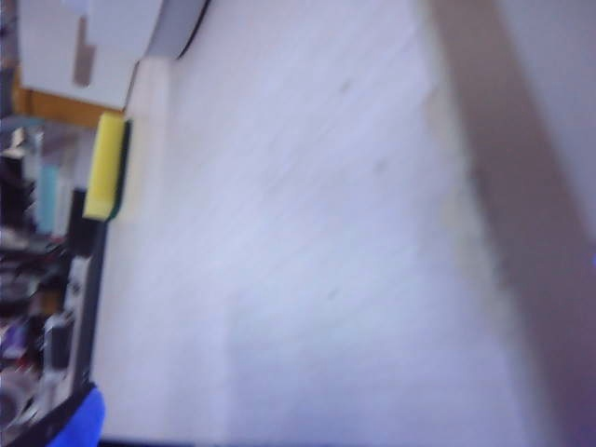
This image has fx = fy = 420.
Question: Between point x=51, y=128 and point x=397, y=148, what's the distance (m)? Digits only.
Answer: 0.659

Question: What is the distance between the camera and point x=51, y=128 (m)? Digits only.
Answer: 0.598

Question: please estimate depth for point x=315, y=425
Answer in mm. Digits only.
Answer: 73

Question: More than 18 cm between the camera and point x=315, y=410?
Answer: no

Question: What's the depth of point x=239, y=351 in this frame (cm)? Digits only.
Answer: 10.8

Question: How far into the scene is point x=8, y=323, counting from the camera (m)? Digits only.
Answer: 1.672

